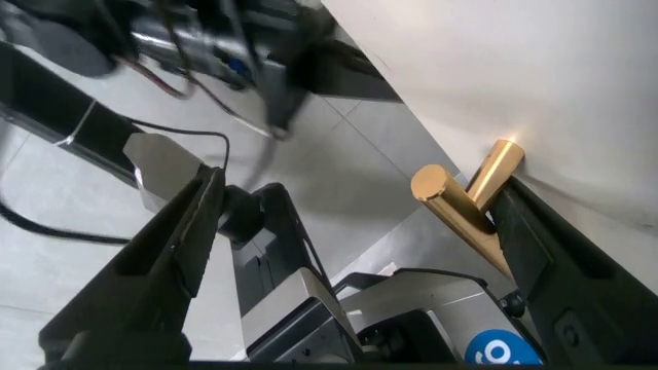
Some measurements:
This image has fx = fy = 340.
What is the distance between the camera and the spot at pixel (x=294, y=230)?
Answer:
Estimated at 55.7 centimeters.
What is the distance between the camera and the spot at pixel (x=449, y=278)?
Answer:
Estimated at 64.7 centimeters.
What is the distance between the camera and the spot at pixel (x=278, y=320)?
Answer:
Estimated at 46.3 centimeters.
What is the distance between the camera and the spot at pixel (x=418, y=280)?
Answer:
Estimated at 68.6 centimeters.
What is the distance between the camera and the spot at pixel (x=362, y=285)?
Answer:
Estimated at 75.6 centimeters.
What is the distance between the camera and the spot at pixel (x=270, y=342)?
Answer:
Estimated at 45.3 centimeters.
